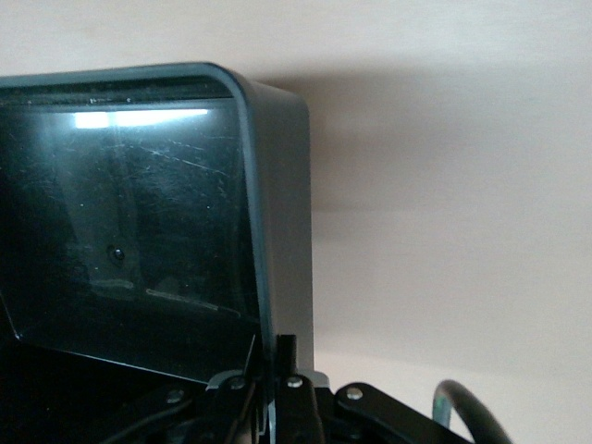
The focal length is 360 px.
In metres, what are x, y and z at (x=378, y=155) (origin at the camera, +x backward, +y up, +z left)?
(-0.283, 0.053, -0.064)

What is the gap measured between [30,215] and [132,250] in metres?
0.09

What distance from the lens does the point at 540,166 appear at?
259mm

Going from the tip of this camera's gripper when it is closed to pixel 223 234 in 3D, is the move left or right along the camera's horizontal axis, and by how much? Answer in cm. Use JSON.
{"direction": "left", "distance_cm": 4.2}

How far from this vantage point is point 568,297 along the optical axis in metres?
0.29

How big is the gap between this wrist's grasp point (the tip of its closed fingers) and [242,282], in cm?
10.2

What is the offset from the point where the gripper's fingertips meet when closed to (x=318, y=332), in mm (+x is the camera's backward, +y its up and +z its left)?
(-205, -53, -32)

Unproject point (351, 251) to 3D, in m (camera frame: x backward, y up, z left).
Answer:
(-0.321, -0.025, -0.047)

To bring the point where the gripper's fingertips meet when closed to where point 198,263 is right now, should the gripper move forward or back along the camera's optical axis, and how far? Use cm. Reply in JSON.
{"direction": "forward", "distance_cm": 10.6}

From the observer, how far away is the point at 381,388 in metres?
0.38

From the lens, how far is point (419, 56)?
0.815 ft

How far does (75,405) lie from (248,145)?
0.888ft

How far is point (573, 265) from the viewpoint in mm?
281

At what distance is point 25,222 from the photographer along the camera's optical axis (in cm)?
28.9

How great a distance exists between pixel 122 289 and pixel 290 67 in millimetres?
226

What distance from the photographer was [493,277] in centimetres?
30.1

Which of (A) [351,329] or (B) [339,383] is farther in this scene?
(B) [339,383]

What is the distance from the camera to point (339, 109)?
0.905 ft

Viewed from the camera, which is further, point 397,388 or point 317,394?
point 397,388

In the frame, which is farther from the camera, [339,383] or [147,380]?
[339,383]

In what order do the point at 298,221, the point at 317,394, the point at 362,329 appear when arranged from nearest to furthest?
the point at 317,394, the point at 298,221, the point at 362,329

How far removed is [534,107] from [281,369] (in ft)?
0.80

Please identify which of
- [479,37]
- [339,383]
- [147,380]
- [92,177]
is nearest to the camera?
[479,37]

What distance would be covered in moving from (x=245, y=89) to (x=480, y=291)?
283 millimetres

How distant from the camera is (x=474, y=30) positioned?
0.23 meters

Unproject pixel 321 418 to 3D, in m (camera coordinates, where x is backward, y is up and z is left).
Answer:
(-0.103, -0.057, -0.007)

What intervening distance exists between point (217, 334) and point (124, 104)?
17.8 cm
